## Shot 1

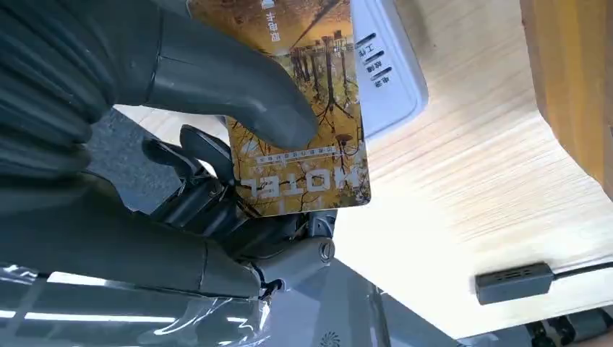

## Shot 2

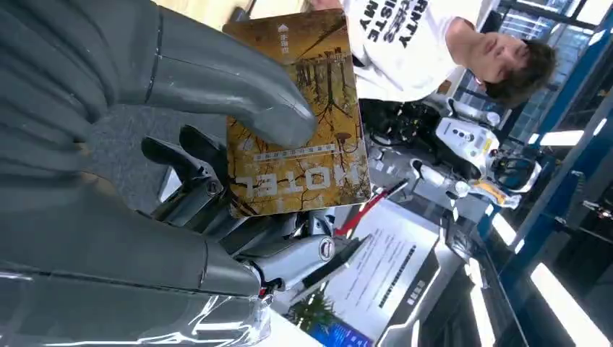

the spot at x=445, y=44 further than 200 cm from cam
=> No.
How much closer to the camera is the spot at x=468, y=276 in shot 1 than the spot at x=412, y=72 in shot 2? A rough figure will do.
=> 70 cm.
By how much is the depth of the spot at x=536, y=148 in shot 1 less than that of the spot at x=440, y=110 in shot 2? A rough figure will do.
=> 191 cm.
